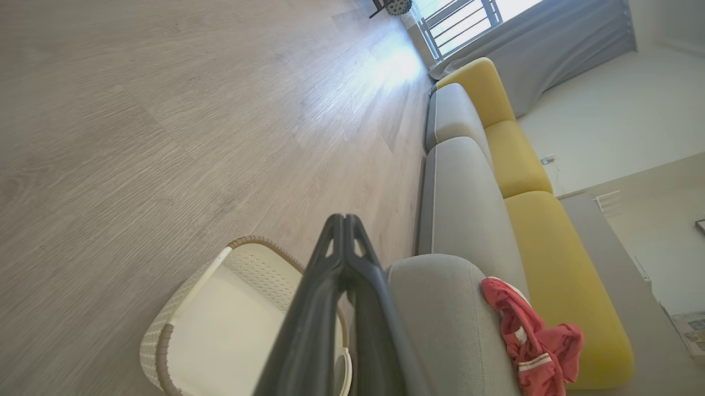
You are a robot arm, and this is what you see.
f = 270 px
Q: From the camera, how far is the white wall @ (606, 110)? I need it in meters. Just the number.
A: 2.44
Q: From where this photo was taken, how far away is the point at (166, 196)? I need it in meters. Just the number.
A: 0.48
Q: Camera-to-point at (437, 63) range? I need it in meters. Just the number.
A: 3.35
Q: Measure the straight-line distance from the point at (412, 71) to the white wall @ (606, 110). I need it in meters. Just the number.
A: 1.87
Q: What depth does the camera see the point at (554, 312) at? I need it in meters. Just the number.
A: 1.19
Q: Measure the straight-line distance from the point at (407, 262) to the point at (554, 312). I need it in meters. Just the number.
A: 0.94
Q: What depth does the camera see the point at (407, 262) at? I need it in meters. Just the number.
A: 0.78
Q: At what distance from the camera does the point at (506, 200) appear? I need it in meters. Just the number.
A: 1.90
